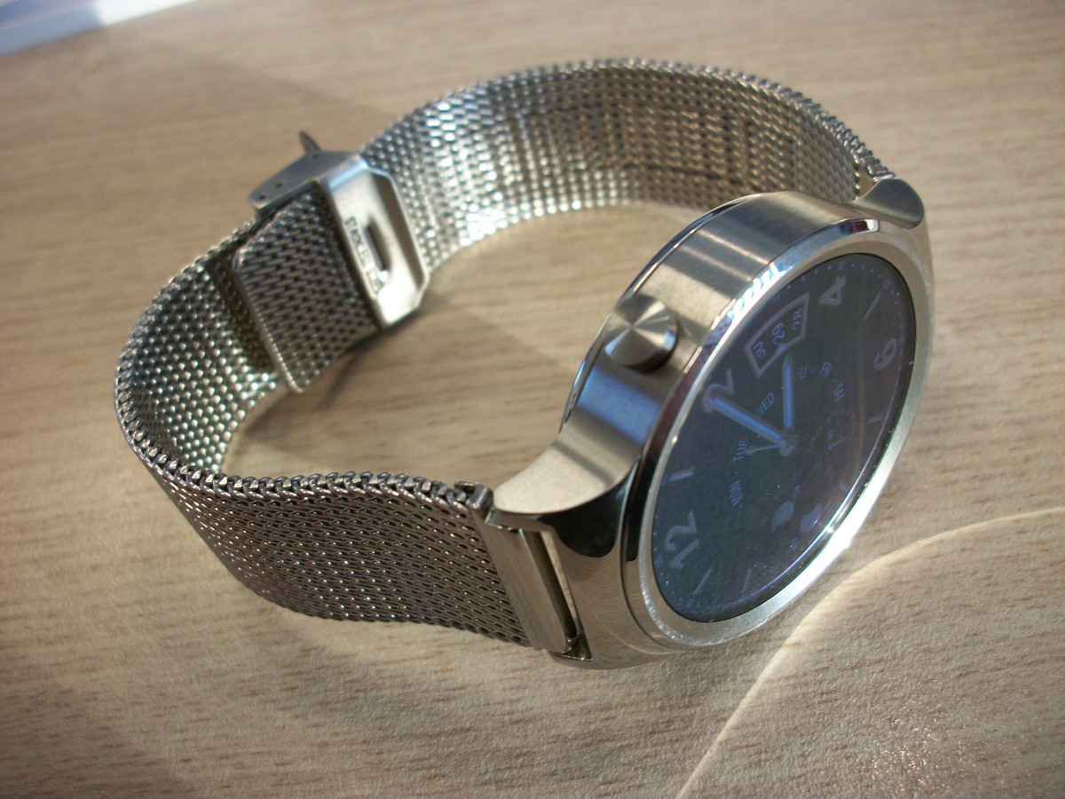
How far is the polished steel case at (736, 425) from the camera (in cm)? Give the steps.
Endpoints: (889, 179), (571, 663)
True size ≈ 5.3 cm
Apparent size = √((889 − 571)² + (663 − 179)²) = 579 px
Focal length ≈ 1080 px
Distance from the camera = focal length × true size / apparent size = 1080 × 5.3 / 579 = 9.9 cm
